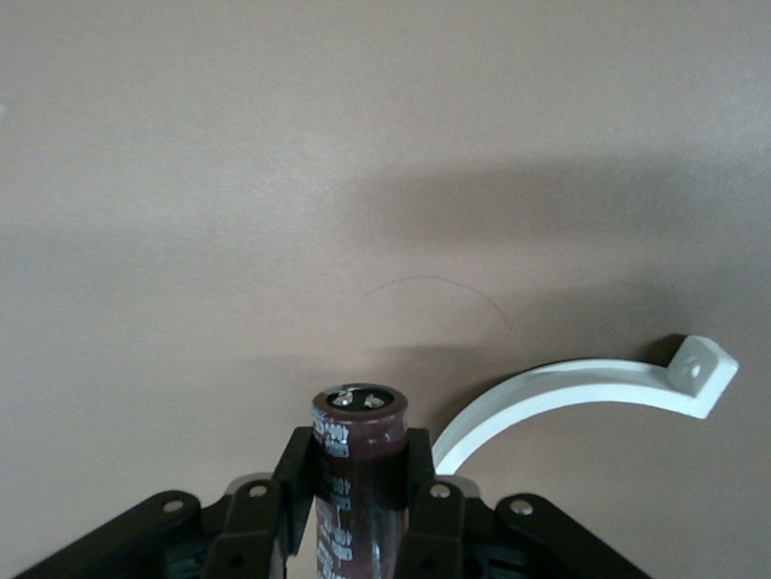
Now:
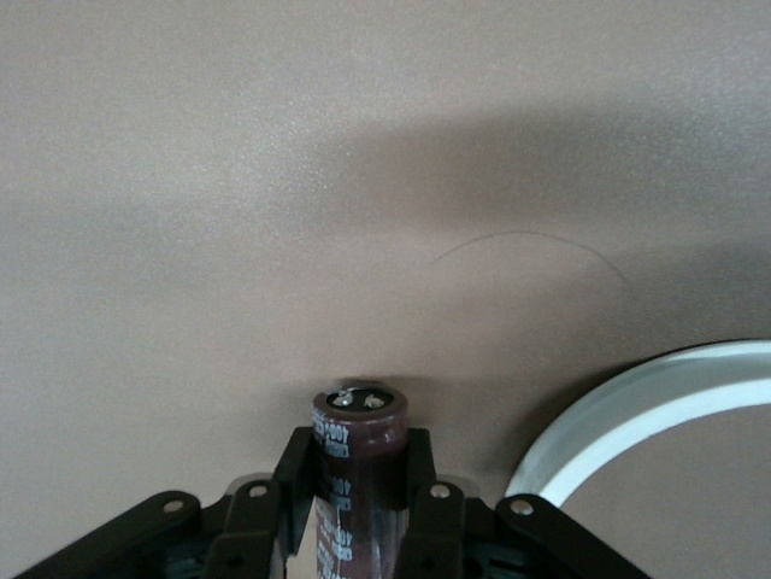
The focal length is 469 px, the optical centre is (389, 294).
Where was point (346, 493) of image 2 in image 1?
moved
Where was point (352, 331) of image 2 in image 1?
[303, 346]
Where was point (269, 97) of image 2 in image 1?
[246, 175]
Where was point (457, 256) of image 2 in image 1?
[380, 293]
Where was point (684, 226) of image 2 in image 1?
[541, 275]
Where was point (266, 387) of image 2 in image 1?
[238, 388]
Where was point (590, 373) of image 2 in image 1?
[480, 382]
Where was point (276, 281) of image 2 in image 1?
[247, 307]
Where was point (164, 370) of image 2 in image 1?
[159, 374]
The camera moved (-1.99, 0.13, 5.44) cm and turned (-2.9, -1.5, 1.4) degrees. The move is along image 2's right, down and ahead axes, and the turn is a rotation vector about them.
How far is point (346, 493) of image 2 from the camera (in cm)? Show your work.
Match in image 1: it moved, so can't triangulate
Depth ≈ 13.6 cm
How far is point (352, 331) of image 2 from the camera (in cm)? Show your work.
Match in image 1: (303, 346)
Lens distortion: small
Corrected for the turn = (303, 346) rotated by (2.9, 1.5, -1.4) degrees = (317, 324)
Parallax in x = 317 - 352 = -35 px
Pixels from centre = 317 - 389 = -72 px
Depth = (focal length * move right - pixels from centre * move ahead) / parallax = (469 * (-1.99) - (-72) * 5.44) / (-35) = (-933.31 - (-391.68)) / (-35) = -541.63 / (-35) = 15.5 cm
